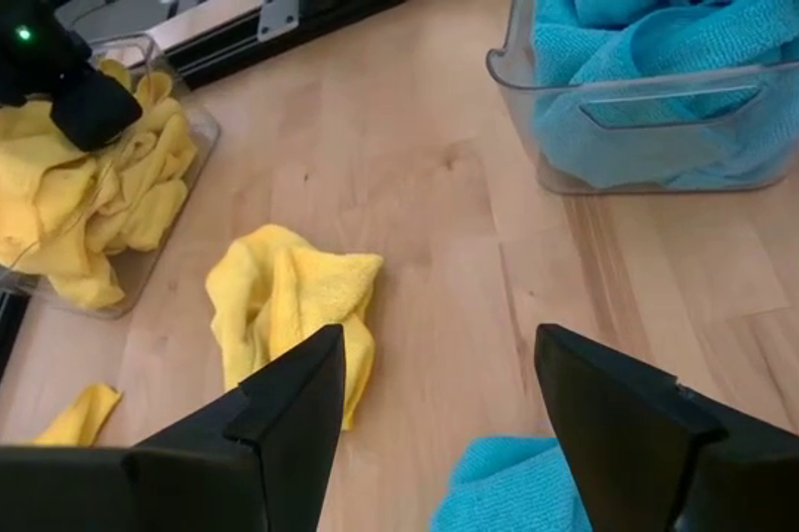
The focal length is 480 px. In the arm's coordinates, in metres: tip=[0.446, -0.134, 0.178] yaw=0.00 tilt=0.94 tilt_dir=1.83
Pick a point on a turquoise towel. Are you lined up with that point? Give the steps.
Turquoise towel: at (705, 133)
Where the gripper would land if lowered straight down: (524, 462)
Error right in the image ≈ 0.111 m
Error up in the image ≈ 0.136 m
Image right, in the arm's axes = (cos(yaw), sin(yaw)) = (cos(0.00), sin(0.00)) = (1.000, 0.000)
Image up, in the arm's axes = (-sin(yaw), cos(yaw)) = (0.000, 1.000)
Move = error right · image right + error up · image up = 0.111 · (1.000, 0.000) + 0.136 · (0.000, 1.000) = (0.111, 0.136) m
Goal = tip + move = (0.446, -0.134) + (0.111, 0.136) = (0.557, 0.002) m
Length of the move = √(0.111² + 0.136²) = 0.176 m
Lined up (within 0.02 m)? 0.176 ≥ 0.02, so no
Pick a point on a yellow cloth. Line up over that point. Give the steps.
Yellow cloth: at (73, 430)
Where the gripper would land if lowered straight down: (524, 462)
Error right in the image ≈ -0.339 m
Error up in the image ≈ 0.045 m
Image right, in the arm's axes = (cos(yaw), sin(yaw)) = (cos(0.00), sin(0.00)) = (1.000, 0.000)
Image up, in the arm's axes = (-sin(yaw), cos(yaw)) = (0.000, 1.000)
Move = error right · image right + error up · image up = -0.339 · (1.000, 0.000) + 0.045 · (0.000, 1.000) = (-0.339, 0.045) m
Goal = tip + move = (0.446, -0.134) + (-0.339, 0.045) = (0.107, -0.089) m
Length of the move = √((-0.339)² + 0.045²) = 0.342 m
Already lined up (within 0.02 m)? 0.342 ≥ 0.02, so no
